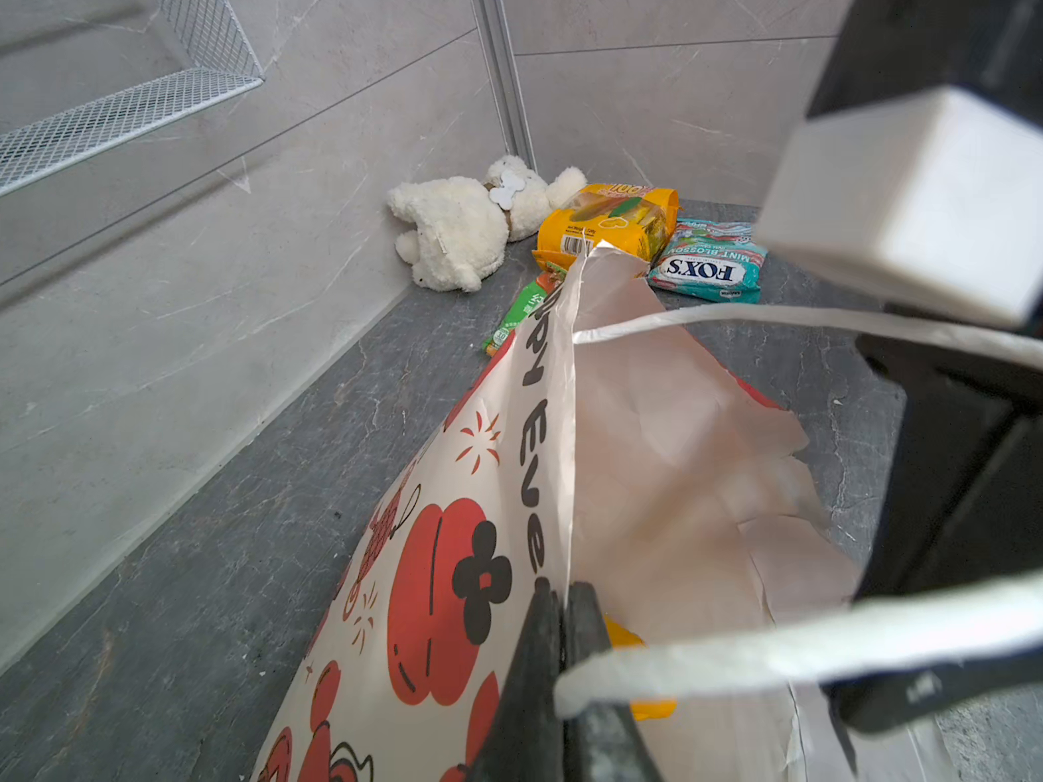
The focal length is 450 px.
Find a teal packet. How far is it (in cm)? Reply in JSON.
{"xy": [708, 263], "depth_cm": 52.3}
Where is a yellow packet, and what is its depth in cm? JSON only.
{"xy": [620, 213], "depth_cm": 56.1}
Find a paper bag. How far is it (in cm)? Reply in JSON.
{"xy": [421, 637], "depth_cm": 13.0}
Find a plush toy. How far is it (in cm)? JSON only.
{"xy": [466, 213], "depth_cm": 58.1}
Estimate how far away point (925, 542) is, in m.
0.101
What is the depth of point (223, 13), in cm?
33.9
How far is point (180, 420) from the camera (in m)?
0.470
